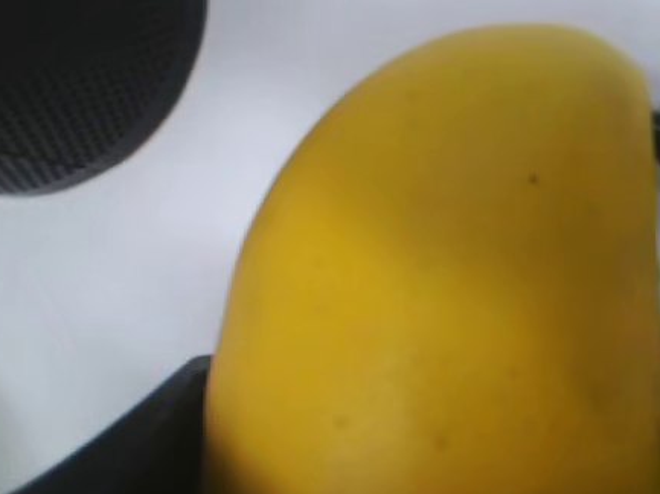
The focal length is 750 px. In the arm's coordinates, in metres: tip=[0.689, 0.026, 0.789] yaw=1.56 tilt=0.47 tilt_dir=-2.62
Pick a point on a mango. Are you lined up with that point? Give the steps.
Mango: at (448, 317)
Where the gripper would land: (434, 435)
Error right in the picture ~ 0.011 m
Error up in the picture ~ 0.023 m
Picture right, in the arm's axes = (cos(yaw), sin(yaw)) = (cos(1.56), sin(1.56)) = (0.011, 1.000)
Picture up, in the arm's axes = (-sin(yaw), cos(yaw)) = (-1.000, 0.011)
Move = error right * picture right + error up * picture up = 0.011 * (0.011, 1.000) + 0.023 * (-1.000, 0.011) = (-0.023, 0.011) m
Target = tip + move = (0.689, 0.026) + (-0.023, 0.011) = (0.666, 0.037) m
Distance to move = sqrt((-0.023)**2 + 0.011**2) = 0.025 m
Lined up (within 0.02 m)? 0.025 >= 0.02, so no
